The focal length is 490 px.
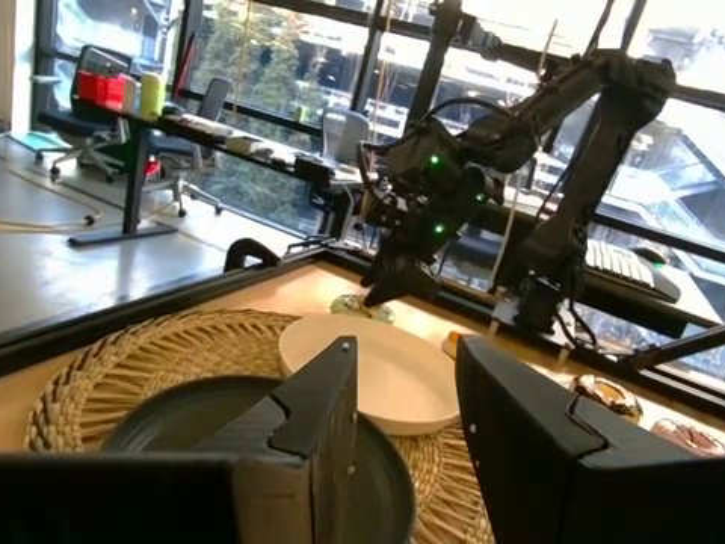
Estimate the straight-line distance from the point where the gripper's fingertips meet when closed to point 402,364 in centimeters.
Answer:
44.0

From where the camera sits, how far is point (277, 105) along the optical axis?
146.17 inches

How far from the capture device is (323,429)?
0.220 feet

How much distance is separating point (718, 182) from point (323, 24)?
2732mm

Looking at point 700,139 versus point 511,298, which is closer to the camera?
point 511,298

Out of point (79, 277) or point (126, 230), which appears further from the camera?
point (126, 230)

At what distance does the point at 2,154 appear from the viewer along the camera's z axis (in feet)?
13.684

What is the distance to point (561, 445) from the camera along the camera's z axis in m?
0.063

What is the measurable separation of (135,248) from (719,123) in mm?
3621

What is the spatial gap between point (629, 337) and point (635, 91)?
1.345 ft

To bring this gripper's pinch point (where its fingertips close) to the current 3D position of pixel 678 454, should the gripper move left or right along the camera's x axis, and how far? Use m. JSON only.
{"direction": "right", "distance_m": 0.028}

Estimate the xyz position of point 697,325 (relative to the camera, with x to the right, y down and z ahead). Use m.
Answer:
(0.638, 0.102, 0.922)

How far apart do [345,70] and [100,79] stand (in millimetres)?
1618

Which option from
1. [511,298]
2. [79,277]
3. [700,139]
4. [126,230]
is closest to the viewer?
[511,298]

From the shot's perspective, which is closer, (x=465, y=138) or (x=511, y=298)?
(x=465, y=138)

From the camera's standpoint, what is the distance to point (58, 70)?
4169 millimetres

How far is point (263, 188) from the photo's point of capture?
158.61 inches

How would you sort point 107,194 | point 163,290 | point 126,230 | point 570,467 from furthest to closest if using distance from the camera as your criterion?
point 107,194, point 126,230, point 163,290, point 570,467

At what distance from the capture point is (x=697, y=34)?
8.559 feet

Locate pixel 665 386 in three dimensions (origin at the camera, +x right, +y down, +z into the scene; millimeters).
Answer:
(425, 160, 678)

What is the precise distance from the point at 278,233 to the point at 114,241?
125.2cm

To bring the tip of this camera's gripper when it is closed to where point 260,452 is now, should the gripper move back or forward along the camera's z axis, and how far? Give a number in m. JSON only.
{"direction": "back", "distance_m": 0.051}

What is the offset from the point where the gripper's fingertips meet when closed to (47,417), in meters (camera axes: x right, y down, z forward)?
(-0.228, 0.080, 0.224)

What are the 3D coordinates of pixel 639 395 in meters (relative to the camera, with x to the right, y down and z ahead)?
(0.378, 0.168, 0.659)

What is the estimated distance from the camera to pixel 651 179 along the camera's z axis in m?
2.976

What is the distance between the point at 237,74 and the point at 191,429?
3852mm

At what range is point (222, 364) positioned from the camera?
0.451 meters
